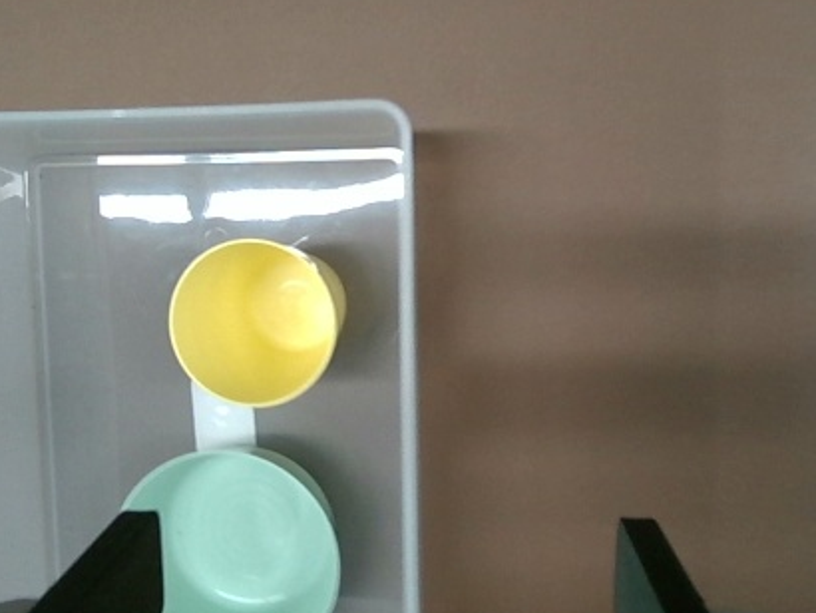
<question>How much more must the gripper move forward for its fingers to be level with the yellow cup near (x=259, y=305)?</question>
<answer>26.6 centimetres.</answer>
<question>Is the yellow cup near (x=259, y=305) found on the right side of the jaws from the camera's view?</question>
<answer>No.</answer>
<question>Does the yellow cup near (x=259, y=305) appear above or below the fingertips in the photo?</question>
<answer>Above.</answer>
